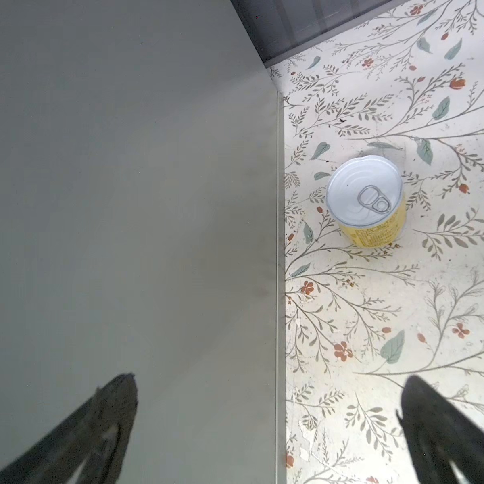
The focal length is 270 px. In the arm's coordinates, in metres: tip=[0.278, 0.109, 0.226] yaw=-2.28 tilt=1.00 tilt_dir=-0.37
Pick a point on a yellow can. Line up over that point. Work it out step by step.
Yellow can: at (364, 194)
Spot straight below the gripper: (365, 379)
Offset right in the image: about 0.033 m
Offset up in the image: about 0.156 m
Image right, in the arm's axes = (cos(yaw), sin(yaw)) = (cos(-2.28), sin(-2.28)) = (-0.651, -0.759)
Image up, in the arm's axes = (-sin(yaw), cos(yaw)) = (0.759, -0.651)
Move = offset right * image right + offset up * image up = 0.033 * (-0.651, -0.759) + 0.156 * (0.759, -0.651) = (0.097, -0.127) m
Target = tip + move = (0.278, 0.109) + (0.097, -0.127) = (0.375, -0.018) m
Distance to move = sqrt(0.097^2 + (-0.127)^2) = 0.160 m
Already lined up (within 0.02 m)? 0.160 >= 0.02, so no
